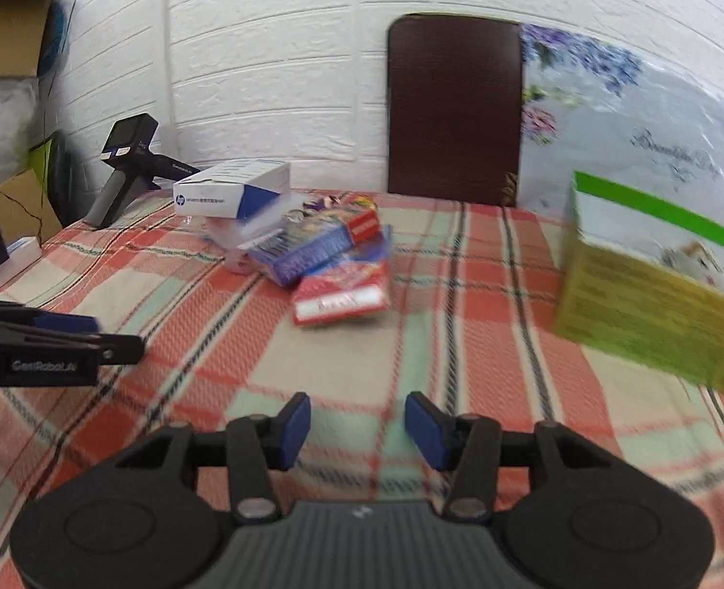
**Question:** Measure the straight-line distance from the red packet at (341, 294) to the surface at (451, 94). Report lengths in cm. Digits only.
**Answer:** 32.8

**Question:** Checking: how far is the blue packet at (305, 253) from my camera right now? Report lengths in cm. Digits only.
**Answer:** 23.5

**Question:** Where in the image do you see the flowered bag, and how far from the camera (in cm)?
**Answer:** (618, 125), 32.8 cm

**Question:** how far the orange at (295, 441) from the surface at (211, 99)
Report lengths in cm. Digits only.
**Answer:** No orange in this image.

